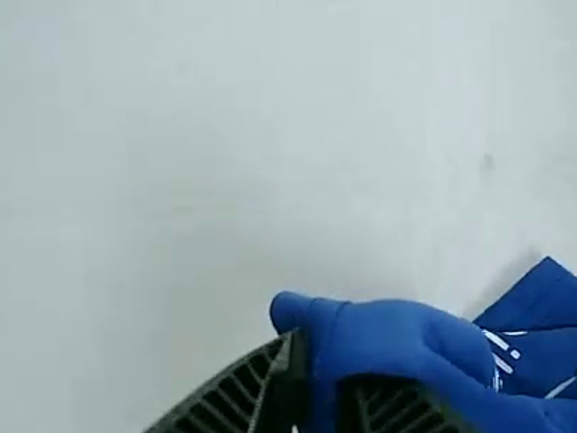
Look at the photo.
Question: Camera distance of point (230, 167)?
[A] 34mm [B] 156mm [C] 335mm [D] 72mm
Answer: C

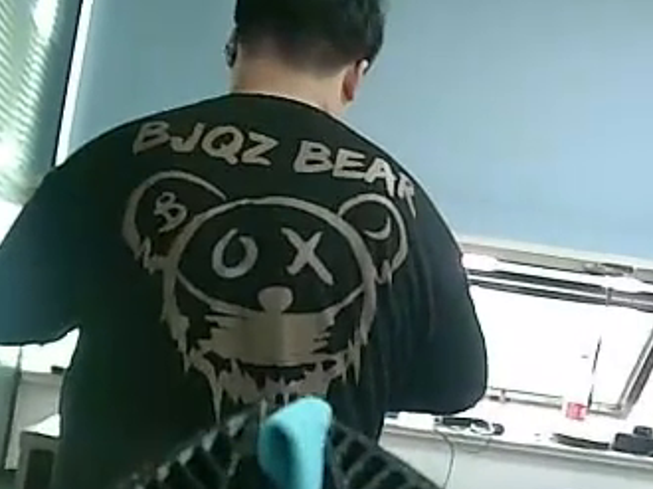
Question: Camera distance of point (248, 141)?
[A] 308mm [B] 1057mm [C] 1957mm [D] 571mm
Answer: B

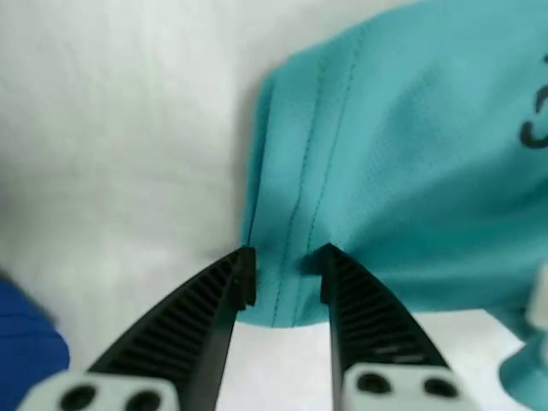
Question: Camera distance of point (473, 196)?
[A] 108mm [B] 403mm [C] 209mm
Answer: A

